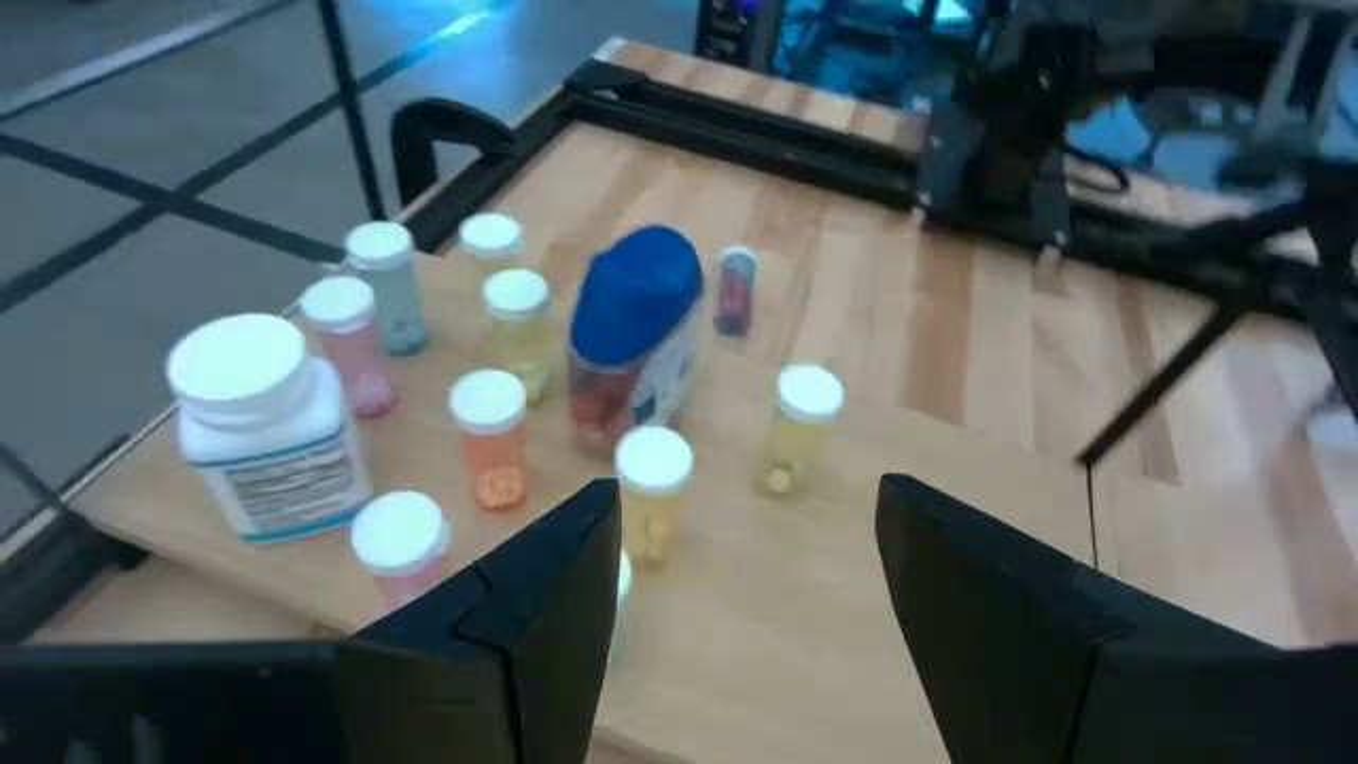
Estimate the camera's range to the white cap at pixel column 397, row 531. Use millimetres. Approximately 207 millimetres.
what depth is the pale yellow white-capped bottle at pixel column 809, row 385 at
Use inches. 10.7 inches or so.
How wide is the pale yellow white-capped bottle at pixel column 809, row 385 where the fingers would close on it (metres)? Something like 0.023 metres.
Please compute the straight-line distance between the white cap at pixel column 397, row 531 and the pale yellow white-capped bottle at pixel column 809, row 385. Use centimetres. About 15.6 centimetres apart.
